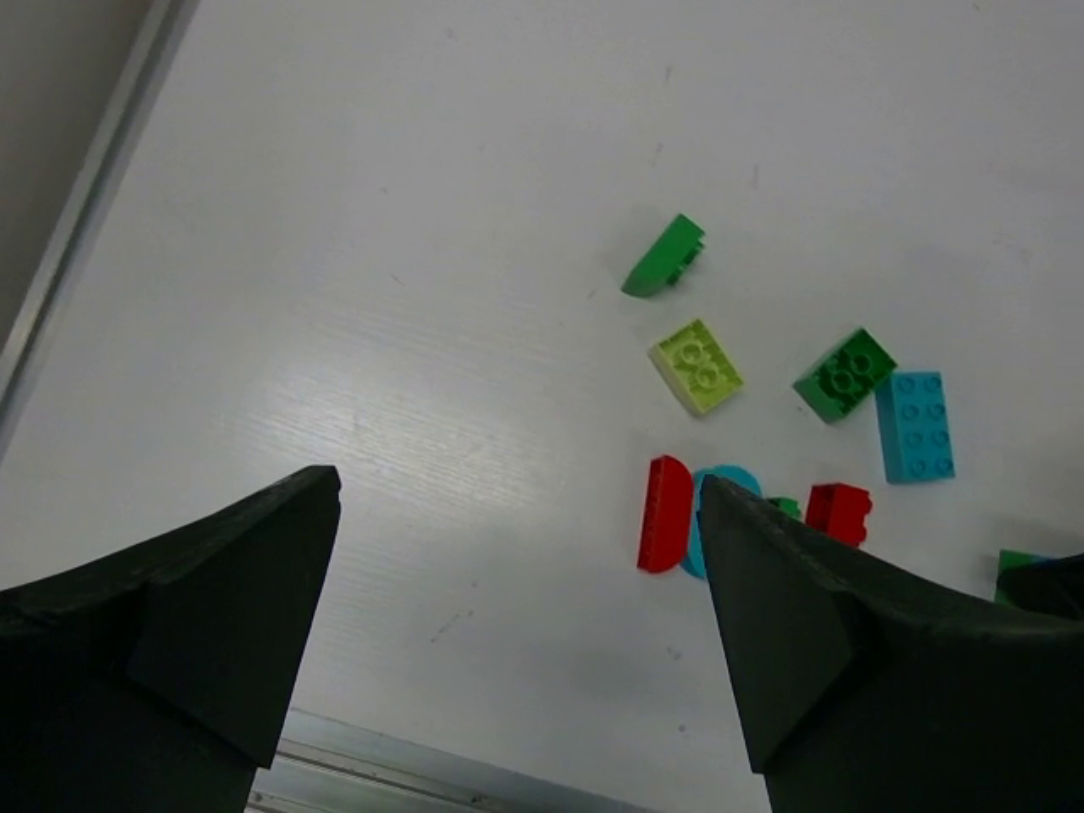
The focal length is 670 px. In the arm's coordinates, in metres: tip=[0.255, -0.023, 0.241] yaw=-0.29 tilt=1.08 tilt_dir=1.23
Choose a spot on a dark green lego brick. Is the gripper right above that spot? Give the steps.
Dark green lego brick: at (674, 249)
Where the gripper would land: (496, 521)
Offset right in the image ≈ 0.097 m
Offset up in the image ≈ 0.151 m
Image right, in the arm's axes = (cos(yaw), sin(yaw)) = (cos(-0.29), sin(-0.29)) = (0.958, -0.286)
Image up, in the arm's axes = (-sin(yaw), cos(yaw)) = (0.286, 0.958)
Move = offset right × image right + offset up × image up = 0.097 × (0.958, -0.286) + 0.151 × (0.286, 0.958) = (0.136, 0.117) m
New position = tip + move = (0.255, -0.023) + (0.136, 0.117) = (0.391, 0.094) m
Distance to move = √(0.136² + 0.117²) = 0.179 m
Lined up (within 0.02 m)? 0.179 ≥ 0.02, so no
